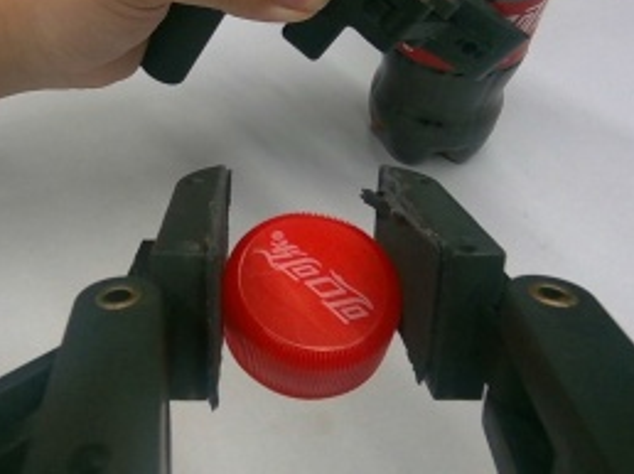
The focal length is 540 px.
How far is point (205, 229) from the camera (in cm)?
8.0
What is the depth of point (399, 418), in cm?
19.2
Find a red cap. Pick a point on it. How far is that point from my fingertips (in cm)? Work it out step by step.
Where the fingertips would meet: pixel (296, 219), depth ≈ 11.2 cm
Red cap: pixel (310, 291), depth ≈ 8.5 cm
Ahead = object depth - fingertip depth = 8.5 - 11.2 = -2.7 cm
Right of the fingertips ≈ 0.0 cm
Down from the fingertips ≈ 0.9 cm
Distance = sqrt(ahead^2 + right^2 + down^2) = sqrt((-2.7)^2 + 0.0^2 + 0.9^2) = 2.8 cm
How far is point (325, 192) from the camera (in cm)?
25.9
